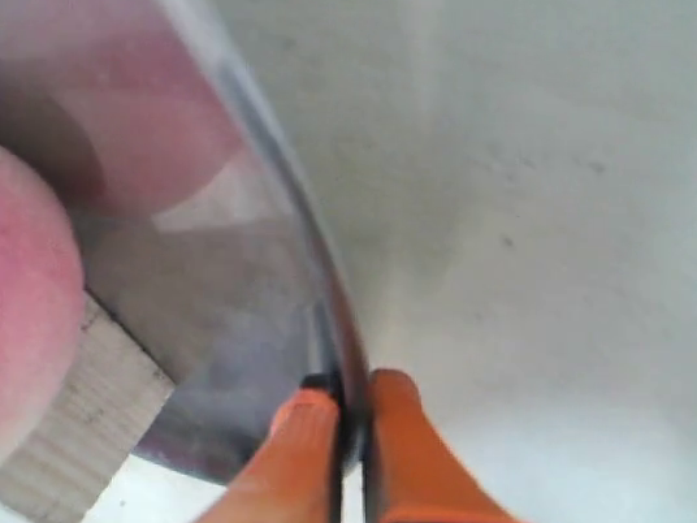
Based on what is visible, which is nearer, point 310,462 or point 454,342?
point 310,462

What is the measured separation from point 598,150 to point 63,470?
131mm

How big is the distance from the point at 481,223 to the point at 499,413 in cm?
5.2

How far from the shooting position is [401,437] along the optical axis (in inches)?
3.61

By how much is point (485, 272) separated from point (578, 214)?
25 mm

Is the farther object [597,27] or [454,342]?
[454,342]

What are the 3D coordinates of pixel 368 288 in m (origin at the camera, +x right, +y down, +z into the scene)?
(0.005, 0.007, 0.165)

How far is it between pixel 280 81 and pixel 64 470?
0.100 meters

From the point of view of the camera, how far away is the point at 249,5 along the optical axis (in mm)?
144

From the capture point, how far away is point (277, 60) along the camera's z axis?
0.482 feet

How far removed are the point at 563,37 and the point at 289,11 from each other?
5.9cm

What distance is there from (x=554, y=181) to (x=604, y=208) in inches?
0.42

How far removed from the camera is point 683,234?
0.120 metres

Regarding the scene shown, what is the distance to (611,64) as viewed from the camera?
113mm

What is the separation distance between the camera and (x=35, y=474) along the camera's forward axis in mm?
140

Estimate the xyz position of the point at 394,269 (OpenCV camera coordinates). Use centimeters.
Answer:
(1.1, 0.2, 15.8)

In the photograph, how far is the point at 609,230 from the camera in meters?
0.126

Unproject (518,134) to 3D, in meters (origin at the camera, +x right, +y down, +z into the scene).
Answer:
(0.034, -0.025, 0.127)

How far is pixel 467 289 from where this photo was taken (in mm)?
150

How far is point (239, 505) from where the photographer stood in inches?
2.96

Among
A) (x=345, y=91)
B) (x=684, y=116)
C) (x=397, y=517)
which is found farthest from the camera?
(x=345, y=91)

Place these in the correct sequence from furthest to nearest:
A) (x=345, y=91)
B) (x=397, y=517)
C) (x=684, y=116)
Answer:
(x=345, y=91) > (x=684, y=116) > (x=397, y=517)

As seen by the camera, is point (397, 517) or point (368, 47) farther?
point (368, 47)
